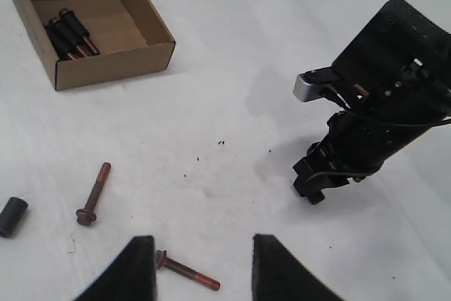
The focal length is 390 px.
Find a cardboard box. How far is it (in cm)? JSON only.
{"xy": [116, 65], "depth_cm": 47.0}
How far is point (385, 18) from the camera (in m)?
0.329
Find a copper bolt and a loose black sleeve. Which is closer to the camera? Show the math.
Copper bolt: pixel (187, 271), depth ≈ 39.1 cm
Loose black sleeve: pixel (10, 217), depth ≈ 35.3 cm
Compare the depths: 35.3 < 39.1
Closer to the camera: loose black sleeve
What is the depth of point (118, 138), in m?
0.452
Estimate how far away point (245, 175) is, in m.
0.486
